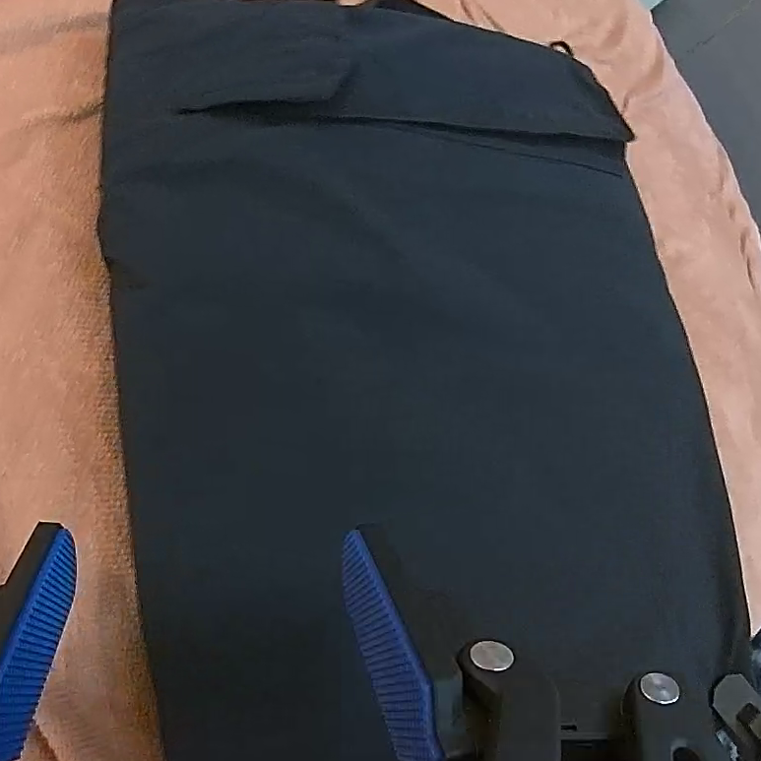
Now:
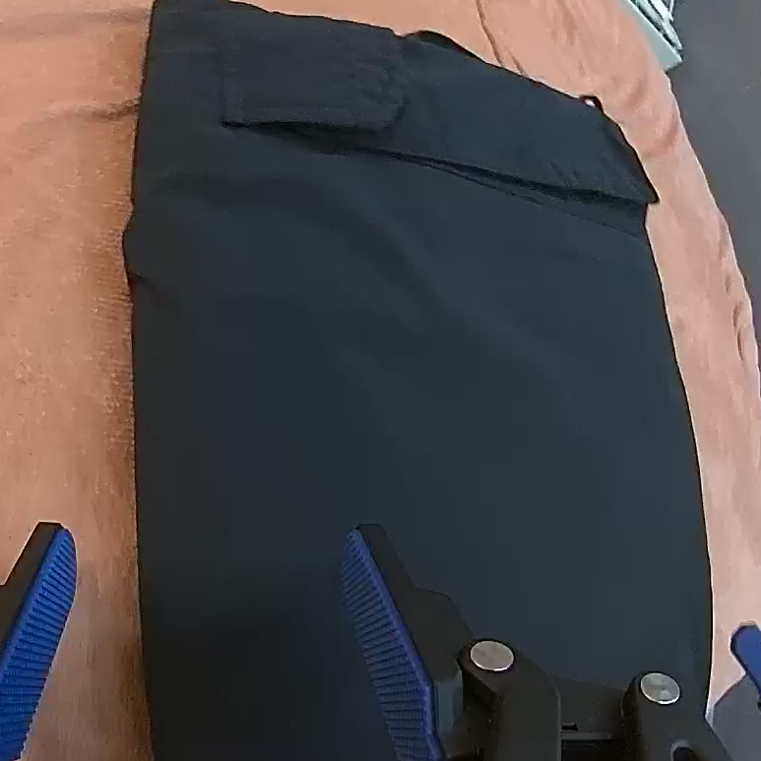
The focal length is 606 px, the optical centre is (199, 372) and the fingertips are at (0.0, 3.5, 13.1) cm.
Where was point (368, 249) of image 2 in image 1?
[325, 215]
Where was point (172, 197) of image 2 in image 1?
[137, 186]
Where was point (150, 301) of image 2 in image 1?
[125, 283]
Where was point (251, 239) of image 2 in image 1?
[210, 217]
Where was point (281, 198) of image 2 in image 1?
[235, 176]
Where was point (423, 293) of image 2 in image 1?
[385, 251]
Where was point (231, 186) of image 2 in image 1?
[189, 170]
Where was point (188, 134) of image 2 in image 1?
[147, 126]
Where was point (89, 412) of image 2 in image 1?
[80, 386]
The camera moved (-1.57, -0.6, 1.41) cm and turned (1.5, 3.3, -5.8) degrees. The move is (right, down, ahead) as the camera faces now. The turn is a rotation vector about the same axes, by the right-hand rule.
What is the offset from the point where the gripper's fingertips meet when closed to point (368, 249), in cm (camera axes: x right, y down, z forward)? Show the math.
In image 1: (325, 215)
Lens distortion: small
Without the rotation = (325, 215) rotated by (-1.5, -3.3, 5.8) degrees = (302, 245)
Disparity in x = 302 - 368 = -66 px
Pixels from centre = 302 - 199 = 103 px
Depth = (focal length × move right - pixels from centre × move ahead) / disparity = (606 × (-1.57) - 103 × 1.41) / (-66) = (-951.42 - 145.23) / (-66) = -1096.65 / (-66) = 16.6 cm
Right of the camera ≈ 4.9 cm
Down from the camera ≈ -3.5 cm
Offset = (right, down, depth) - fingertips = (4.9, -3.5, 16.6) - (0.0, 3.5, 13.1) = (4.9, -7.0, 3.5) cm
Between the fingers? no
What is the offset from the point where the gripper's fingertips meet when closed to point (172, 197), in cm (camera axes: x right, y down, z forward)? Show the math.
In image 1: (137, 186)
Lens distortion: small
Without the rotation = (137, 186) rotated by (-1.5, -3.3, 5.8) degrees = (121, 195)
Disparity in x = 121 - 172 = -51 px
Pixels from centre = 121 - 199 = -78 px
Depth = (focal length × move right - pixels from centre × move ahead) / disparity = (606 × (-1.57) - (-78) × 1.41) / (-51) = (-951.42 - (-109.98)) / (-51) = -841.44 / (-51) = 16.5 cm
Right of the camera = (x - centre x) × depth / focal length = (172 - 199) × 16.5 / 606 = -0.7 cm
Down from the camera = (y - centre y) × depth / focal length = (197 - 372) × 16.5 / 606 = -4.8 cm
Offset = (right, down, depth) - fingertips = (-0.7, -4.8, 16.5) - (0.0, 3.5, 13.1) = (-0.7, -8.3, 3.4) cm
Between the fingers? no
